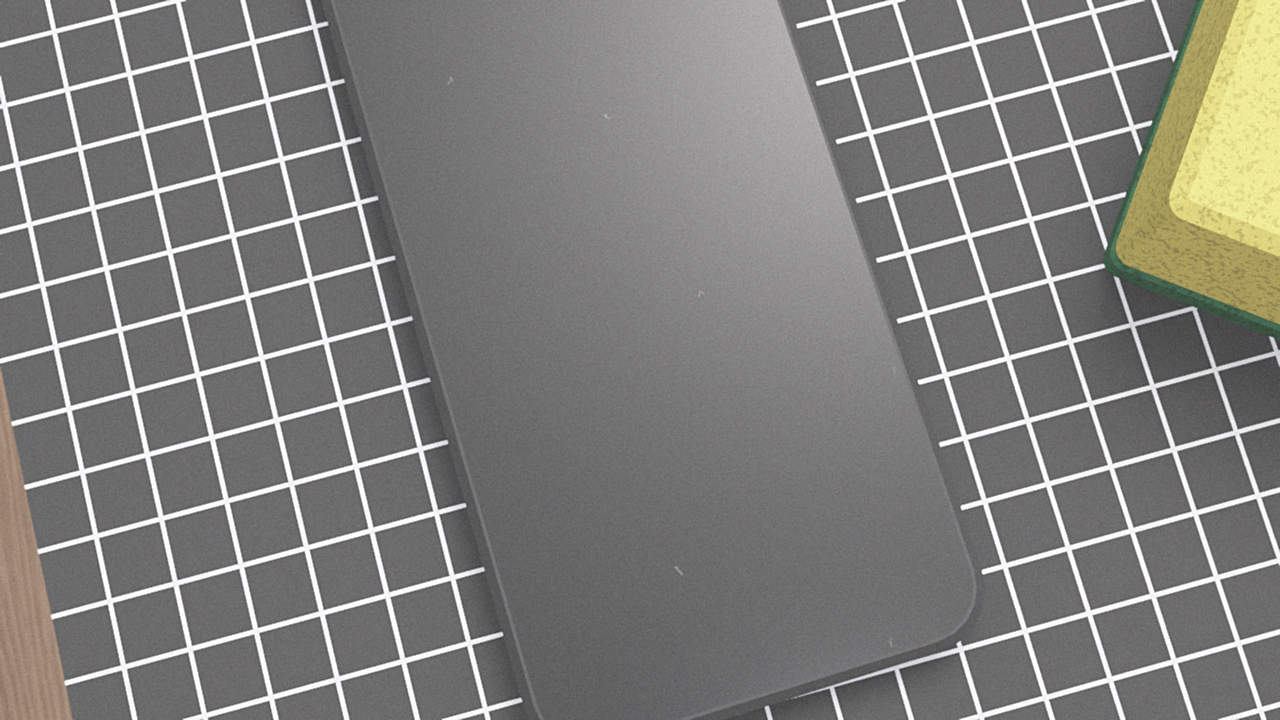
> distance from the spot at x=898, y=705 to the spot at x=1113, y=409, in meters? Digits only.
0.055
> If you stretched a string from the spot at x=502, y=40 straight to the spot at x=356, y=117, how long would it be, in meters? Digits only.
0.025
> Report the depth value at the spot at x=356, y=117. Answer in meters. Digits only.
0.255
